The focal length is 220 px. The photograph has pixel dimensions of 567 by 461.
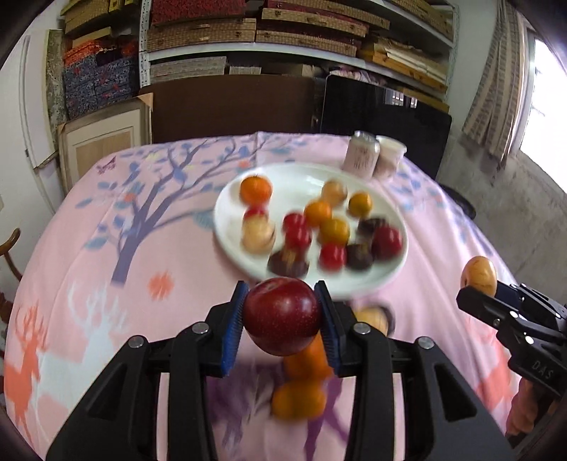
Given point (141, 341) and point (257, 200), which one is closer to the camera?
point (141, 341)

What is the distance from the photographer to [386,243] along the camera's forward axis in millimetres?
228

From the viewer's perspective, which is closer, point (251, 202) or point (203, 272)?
point (203, 272)

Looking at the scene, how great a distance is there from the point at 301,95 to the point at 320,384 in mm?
1165

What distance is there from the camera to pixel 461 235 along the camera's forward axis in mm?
311

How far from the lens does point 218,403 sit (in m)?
0.137

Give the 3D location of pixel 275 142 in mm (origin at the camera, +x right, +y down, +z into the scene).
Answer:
(-12, -228, 510)

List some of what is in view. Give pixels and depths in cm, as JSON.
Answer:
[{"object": "white plate", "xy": [284, 184], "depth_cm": 35.5}, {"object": "dark red apple", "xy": [282, 316], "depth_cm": 9.0}]

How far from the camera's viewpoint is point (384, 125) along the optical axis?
1.022m

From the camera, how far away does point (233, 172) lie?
390 mm

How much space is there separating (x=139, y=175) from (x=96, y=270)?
0.749ft

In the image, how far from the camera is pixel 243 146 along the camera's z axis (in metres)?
0.470

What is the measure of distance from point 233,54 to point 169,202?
104.6cm

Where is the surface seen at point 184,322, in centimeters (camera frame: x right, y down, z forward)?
(-9.4, 8.7, 18.6)

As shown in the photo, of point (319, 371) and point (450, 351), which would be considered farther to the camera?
point (450, 351)

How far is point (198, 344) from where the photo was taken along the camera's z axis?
0.068 meters

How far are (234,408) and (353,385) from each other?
0.108 m

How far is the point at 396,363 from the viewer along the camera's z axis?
0.203ft
